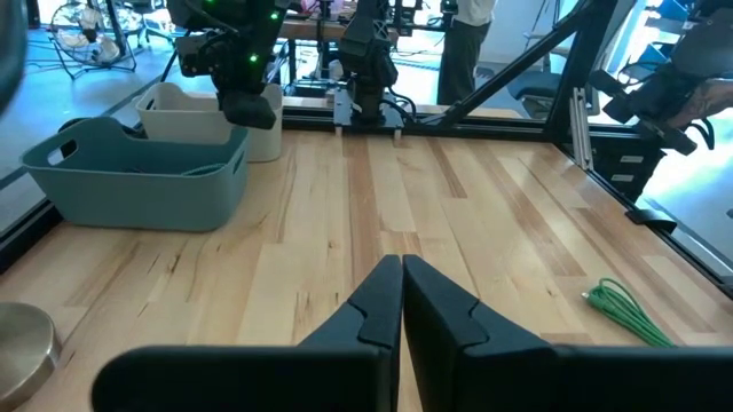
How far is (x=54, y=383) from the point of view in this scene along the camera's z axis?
0.872 feet

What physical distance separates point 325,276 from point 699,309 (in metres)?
0.39

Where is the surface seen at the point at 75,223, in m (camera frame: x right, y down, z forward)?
(-0.323, 0.015, 0.403)

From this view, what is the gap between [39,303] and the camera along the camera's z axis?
322 millimetres

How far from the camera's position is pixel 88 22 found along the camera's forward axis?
3384 mm

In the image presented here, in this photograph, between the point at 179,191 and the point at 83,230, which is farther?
the point at 83,230

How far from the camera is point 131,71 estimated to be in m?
3.56

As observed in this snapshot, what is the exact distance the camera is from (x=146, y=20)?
3.85 meters

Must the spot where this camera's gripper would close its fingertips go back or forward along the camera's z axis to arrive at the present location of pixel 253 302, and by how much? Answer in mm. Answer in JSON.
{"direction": "forward", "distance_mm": 233}

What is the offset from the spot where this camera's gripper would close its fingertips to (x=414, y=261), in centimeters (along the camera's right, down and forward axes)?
(0.2, -0.5, -1.0)

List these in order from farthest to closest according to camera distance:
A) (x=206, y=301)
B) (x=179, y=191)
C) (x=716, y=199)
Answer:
(x=716, y=199), (x=179, y=191), (x=206, y=301)

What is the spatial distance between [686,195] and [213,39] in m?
2.93

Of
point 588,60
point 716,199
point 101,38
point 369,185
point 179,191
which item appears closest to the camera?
point 179,191

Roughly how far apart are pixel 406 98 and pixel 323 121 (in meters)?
0.17

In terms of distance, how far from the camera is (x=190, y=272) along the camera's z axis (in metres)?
0.37

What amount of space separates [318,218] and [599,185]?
457mm

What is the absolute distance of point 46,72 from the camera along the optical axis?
10.967 feet

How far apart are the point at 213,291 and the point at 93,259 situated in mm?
136

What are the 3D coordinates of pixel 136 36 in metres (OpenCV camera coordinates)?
(-2.416, -1.811, 3.818)

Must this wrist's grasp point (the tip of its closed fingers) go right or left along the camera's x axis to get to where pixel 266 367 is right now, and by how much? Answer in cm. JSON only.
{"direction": "left", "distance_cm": 2.0}

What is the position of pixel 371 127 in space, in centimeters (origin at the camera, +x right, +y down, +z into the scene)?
(0.5, -14.9, 67.3)

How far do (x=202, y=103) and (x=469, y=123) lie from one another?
48.3 cm

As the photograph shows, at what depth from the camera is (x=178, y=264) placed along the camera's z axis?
1.228 ft

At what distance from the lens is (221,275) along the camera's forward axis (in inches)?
14.45

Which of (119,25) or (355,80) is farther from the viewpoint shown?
(119,25)

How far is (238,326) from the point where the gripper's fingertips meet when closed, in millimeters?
256

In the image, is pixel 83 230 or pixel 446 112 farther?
pixel 446 112
